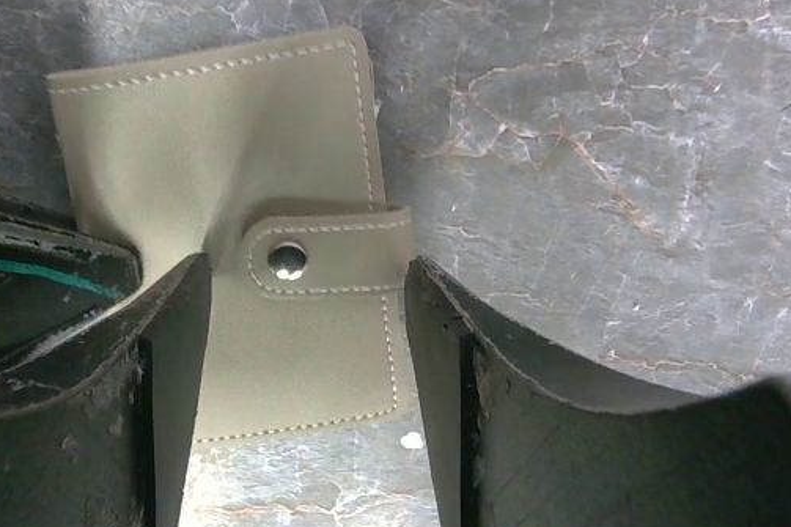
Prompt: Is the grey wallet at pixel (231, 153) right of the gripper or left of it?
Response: Left

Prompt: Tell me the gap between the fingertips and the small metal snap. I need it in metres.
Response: Around 0.007 meters

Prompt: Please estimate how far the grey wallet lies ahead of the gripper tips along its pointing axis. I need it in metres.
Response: Around 0.023 meters

